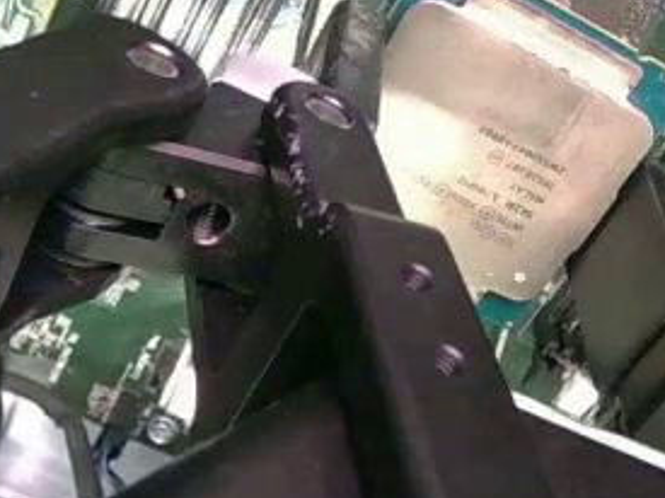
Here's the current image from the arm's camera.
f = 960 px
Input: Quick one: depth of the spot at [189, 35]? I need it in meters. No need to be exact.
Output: 0.20 m
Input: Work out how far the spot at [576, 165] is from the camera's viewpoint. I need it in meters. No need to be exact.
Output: 0.14 m
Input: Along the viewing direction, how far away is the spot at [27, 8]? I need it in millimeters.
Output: 208 mm
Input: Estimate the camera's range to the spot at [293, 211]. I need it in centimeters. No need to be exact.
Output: 10 cm
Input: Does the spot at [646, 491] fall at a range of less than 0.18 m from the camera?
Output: Yes
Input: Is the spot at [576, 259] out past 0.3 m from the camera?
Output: No
